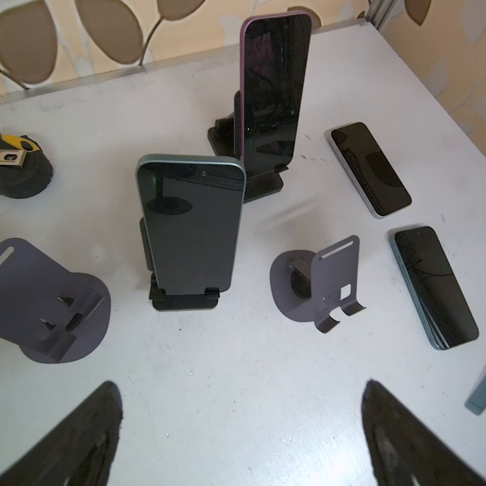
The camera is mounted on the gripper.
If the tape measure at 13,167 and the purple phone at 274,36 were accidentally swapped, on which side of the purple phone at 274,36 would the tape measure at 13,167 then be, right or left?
Right

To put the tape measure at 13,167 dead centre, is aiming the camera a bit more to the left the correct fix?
Yes

